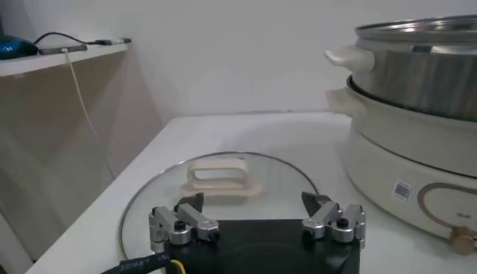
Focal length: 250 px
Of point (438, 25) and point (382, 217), point (382, 217) is lower.
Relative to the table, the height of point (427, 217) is 32 mm.
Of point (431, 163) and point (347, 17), point (431, 163) is lower.
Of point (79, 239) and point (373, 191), point (373, 191) is higher.
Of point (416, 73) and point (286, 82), point (416, 73) is higher.
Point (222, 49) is 174 mm above the table.
